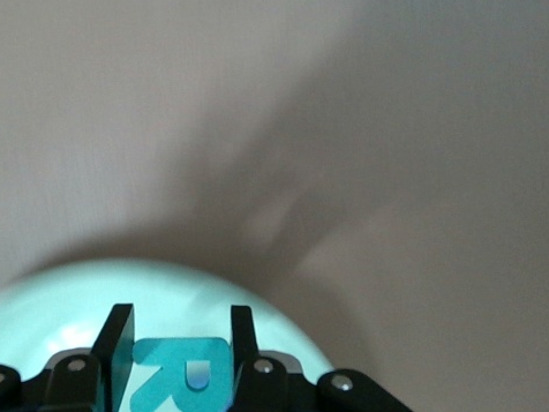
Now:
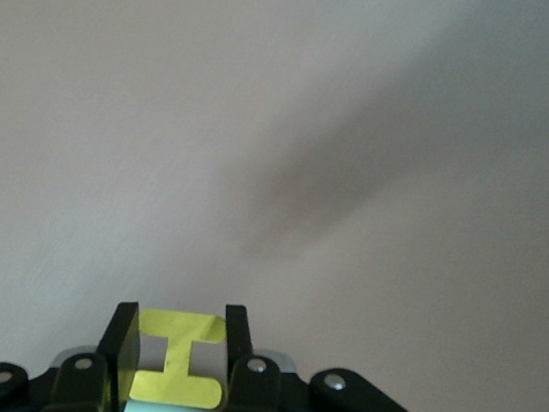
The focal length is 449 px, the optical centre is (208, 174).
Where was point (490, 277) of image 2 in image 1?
[535, 25]
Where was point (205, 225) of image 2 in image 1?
[145, 26]
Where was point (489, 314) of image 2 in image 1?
[538, 77]
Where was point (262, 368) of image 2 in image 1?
on the gripper
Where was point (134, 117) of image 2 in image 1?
out of view
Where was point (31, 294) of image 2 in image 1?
out of view
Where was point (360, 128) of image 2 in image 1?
out of view
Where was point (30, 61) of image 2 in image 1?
out of view
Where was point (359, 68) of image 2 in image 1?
out of view
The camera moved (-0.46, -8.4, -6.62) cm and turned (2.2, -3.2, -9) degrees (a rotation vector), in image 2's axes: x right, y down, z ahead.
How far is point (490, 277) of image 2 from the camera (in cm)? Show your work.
In image 1: (535, 25)
Lens distortion: small
With the camera's turn undone = (535, 25) rotated by (-2.2, 3.2, 9) degrees = (590, 94)
Disparity in y = 94 - 277 = -183 px
Pixels from centre = 94 - 174 = -80 px
Depth = (focal length · move down - pixels from centre · move ahead) / disparity = (449 · (-8.4) - (-80) · (-6.62)) / (-183) = (-3771.6 - 529.6) / (-183) = -4301.2 / (-183) = 23.5 cm
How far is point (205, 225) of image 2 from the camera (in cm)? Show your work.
In image 1: (145, 26)
Lens distortion: small
With the camera's turn undone = (145, 26) rotated by (-2.2, 3.2, 9) degrees = (193, 40)
Disparity in y = 40 - 225 = -185 px
Pixels from centre = 40 - 174 = -134 px
Depth = (focal length · move down - pixels from centre · move ahead) / disparity = (449 · (-8.4) - (-134) · (-6.62)) / (-185) = (-3771.6 - 887.08) / (-185) = -4658.68 / (-185) = 25.2 cm
